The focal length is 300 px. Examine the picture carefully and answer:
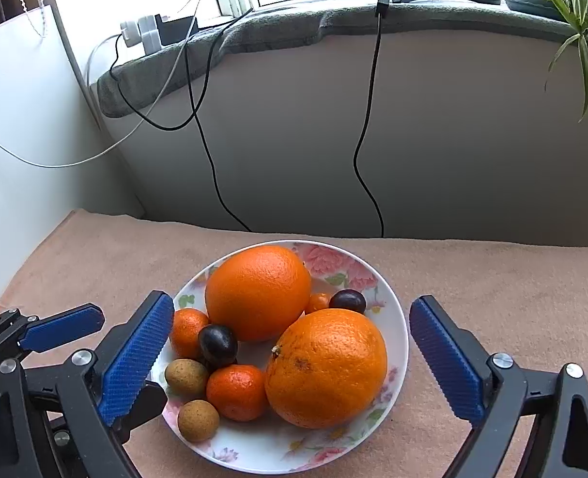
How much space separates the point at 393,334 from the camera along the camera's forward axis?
0.176 m

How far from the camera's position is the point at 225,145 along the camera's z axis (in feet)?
1.335

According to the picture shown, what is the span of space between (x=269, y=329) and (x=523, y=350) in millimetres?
189

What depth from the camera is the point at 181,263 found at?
0.301 metres

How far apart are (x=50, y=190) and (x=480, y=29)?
2.218ft

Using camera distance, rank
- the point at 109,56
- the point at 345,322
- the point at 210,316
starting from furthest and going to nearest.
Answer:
the point at 109,56 > the point at 210,316 > the point at 345,322

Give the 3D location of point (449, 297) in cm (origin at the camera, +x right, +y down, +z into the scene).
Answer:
(12.3, 4.9, 21.1)

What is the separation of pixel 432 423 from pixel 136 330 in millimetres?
179

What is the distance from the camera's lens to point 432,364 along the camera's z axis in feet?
0.296

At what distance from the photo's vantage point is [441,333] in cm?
8.6

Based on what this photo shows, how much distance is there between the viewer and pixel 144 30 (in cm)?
34.8

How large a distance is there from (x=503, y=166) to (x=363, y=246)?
8.93 inches

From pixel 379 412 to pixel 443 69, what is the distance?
1.047ft

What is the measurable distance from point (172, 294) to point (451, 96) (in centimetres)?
36.3

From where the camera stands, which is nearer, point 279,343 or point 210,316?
point 279,343

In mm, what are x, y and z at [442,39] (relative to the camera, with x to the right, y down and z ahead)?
(158, -203, 231)

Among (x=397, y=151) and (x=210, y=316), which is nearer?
(x=210, y=316)

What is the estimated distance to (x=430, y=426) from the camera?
0.492ft

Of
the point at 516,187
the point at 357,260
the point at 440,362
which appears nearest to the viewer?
the point at 440,362

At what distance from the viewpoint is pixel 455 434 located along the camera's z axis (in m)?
0.141

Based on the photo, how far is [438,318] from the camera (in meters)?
0.092

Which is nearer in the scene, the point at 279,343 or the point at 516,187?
the point at 279,343

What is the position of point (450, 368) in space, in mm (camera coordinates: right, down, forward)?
(49, 42, 78)
